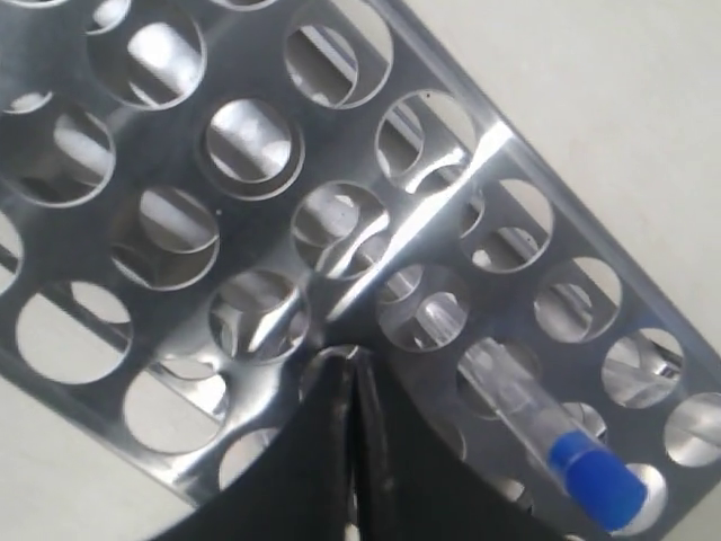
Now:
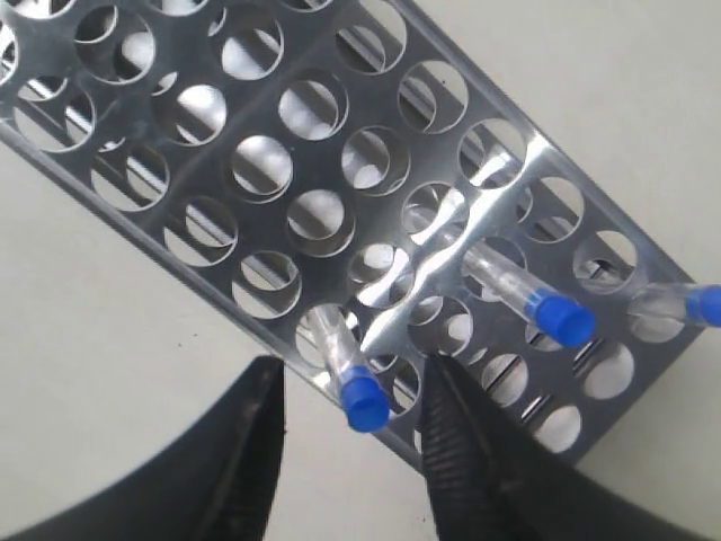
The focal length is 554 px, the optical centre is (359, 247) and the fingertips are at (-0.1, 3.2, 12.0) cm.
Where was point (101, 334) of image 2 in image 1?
out of view
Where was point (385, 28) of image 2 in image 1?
[364, 36]
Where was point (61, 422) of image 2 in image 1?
out of view
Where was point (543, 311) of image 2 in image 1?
[578, 474]
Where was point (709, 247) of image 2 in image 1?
out of view
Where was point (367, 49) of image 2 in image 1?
[338, 54]
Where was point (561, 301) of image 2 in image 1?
[604, 459]
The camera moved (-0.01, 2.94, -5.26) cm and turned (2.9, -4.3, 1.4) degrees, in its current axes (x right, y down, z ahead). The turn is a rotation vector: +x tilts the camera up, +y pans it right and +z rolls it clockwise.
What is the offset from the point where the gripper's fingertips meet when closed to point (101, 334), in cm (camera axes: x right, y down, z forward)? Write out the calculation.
In image 1: out of view, so can't triangulate
Depth by eye ≈ 25.4 cm
Right of the camera ≈ -11.7 cm
Down from the camera ≈ 3.9 cm
Offset = (right, down, depth) - fingertips = (-11.7, 3.9, 25.4) - (-0.1, 3.2, 12.0) = (-11.6, 0.7, 13.4) cm
If I closed now, would that point be between the fingertips? no
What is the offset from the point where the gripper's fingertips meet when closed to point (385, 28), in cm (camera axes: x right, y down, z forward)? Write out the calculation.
In image 1: (364, 36)
Lens distortion: small
Without the rotation = (364, 36) rotated by (-2.9, 4.3, -1.4) degrees = (400, 66)
Parallax in y = 66 - 28 = 38 px
Pixels from centre = 66 - 247 = -181 px
Depth = (focal length * move down - pixels from centre * move ahead) / parallax = (554 * 2.94 - (-181) * (-5.26)) / 38 = (1628.76 - 952.06) / 38 = 676.7 / 38 = 17.8 cm
Right of the camera = (x - centre x) * depth / focal length = (385 - 359) * 17.8 / 554 = 0.8 cm
Down from the camera = (y - centre y) * depth / focal length = (28 - 247) * 17.8 / 554 = -7.0 cm
Offset = (right, down, depth) - fingertips = (0.8, -7.0, 17.8) - (-0.1, 3.2, 12.0) = (0.9, -10.2, 5.8) cm
If I closed now, would that point be between the fingertips? no
